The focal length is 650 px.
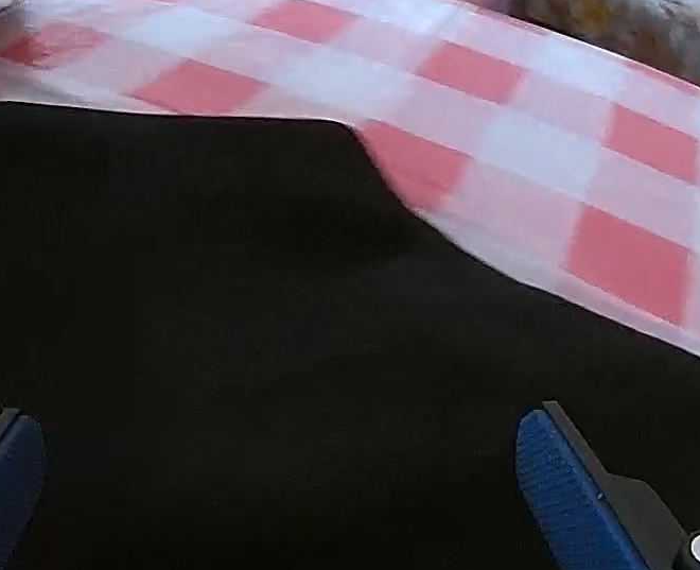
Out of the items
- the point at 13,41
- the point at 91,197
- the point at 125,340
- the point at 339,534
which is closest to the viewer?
the point at 339,534

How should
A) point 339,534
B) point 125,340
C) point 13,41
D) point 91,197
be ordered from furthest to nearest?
point 13,41
point 91,197
point 125,340
point 339,534

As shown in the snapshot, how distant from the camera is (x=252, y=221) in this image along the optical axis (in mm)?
218

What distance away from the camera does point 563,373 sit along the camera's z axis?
185 millimetres

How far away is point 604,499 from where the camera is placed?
0.088m

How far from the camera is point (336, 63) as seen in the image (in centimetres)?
34.5

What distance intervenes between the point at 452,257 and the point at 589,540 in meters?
0.136

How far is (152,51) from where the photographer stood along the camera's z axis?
34.0 cm

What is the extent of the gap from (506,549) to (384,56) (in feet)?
0.929

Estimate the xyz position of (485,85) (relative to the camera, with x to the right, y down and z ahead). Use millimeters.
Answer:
(76, -108, 346)

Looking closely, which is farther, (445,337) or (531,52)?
(531,52)

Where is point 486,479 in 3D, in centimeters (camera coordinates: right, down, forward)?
(3.6, 5.0, 16.3)

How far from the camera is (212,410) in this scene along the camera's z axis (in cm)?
17.4

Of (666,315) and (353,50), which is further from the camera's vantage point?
(353,50)

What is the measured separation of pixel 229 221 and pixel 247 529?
10.6 cm

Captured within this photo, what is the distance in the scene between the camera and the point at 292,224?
21.6cm

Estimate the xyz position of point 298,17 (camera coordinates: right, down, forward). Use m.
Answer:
(-0.030, -0.165, 0.382)

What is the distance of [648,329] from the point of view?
23.8cm

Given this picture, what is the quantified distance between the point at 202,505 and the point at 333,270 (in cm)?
8.6

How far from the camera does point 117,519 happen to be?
150 millimetres

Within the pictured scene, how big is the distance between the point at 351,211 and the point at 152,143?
84 millimetres

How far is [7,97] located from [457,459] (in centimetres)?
28.1
